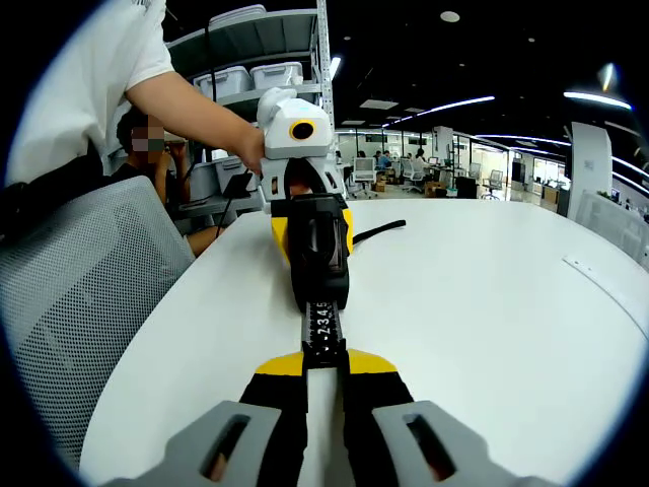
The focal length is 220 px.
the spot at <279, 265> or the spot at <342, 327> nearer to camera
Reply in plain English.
It's the spot at <342, 327>.
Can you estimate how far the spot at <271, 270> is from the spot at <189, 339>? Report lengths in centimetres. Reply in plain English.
I'd say 12.4 cm.
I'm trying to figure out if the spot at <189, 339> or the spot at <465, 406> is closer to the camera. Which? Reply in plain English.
Closer: the spot at <465, 406>
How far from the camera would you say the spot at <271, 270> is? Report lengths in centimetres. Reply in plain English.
I'd say 24.0 cm.
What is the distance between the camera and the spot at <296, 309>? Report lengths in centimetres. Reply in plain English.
Somewhere near 17.3 cm.
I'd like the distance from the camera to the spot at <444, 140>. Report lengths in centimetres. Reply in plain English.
Looks like 463.2 cm.
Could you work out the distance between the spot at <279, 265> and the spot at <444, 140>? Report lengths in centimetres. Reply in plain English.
About 620.7 cm, straight-line.
